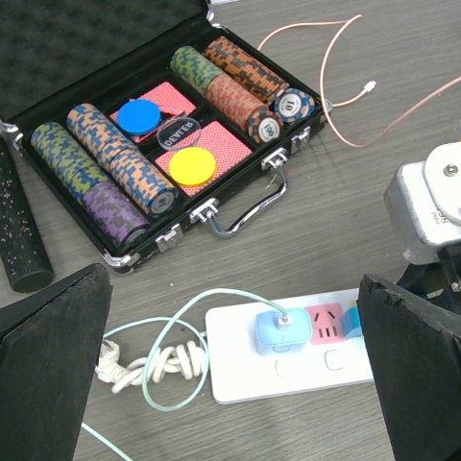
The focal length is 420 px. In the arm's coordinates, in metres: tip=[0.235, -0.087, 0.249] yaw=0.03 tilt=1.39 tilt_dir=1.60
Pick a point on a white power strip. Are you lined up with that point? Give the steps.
White power strip: at (253, 376)
Where the gripper would land if lowered straight down: (240, 384)
Gap right in the picture ≈ 0.010 m
Gap up in the picture ≈ 0.006 m
Picture right, in the arm's axes = (cos(yaw), sin(yaw)) = (cos(0.03), sin(0.03)) = (1.000, 0.030)
Picture up, in the arm's axes = (-sin(yaw), cos(yaw)) = (-0.030, 1.000)
Move = gap right × picture right + gap up × picture up = 0.010 × (1.000, 0.030) + 0.006 × (-0.030, 1.000) = (0.010, 0.006) m
Goal = tip + move = (0.235, -0.087) + (0.010, 0.006) = (0.245, -0.081) m
Length of the move = √(0.010² + 0.006²) = 0.012 m
Lined up (within 0.02 m)? 0.012 < 0.02, so yes
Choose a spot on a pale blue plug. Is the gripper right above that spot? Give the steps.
Pale blue plug: at (280, 340)
Where the gripper would land if lowered straight down: (240, 384)
Gap right in the picture ≈ 0.031 m
Gap up in the picture ≈ 0.024 m
Picture right, in the arm's axes = (cos(yaw), sin(yaw)) = (cos(0.03), sin(0.03)) = (1.000, 0.030)
Picture up, in the arm's axes = (-sin(yaw), cos(yaw)) = (-0.030, 1.000)
Move = gap right × picture right + gap up × picture up = 0.031 × (1.000, 0.030) + 0.024 × (-0.030, 1.000) = (0.030, 0.025) m
Goal = tip + move = (0.235, -0.087) + (0.030, 0.025) = (0.265, -0.062) m
Length of the move = √(0.030² + 0.025²) = 0.039 m
Lined up (within 0.02 m)? 0.039 ≥ 0.02, so no
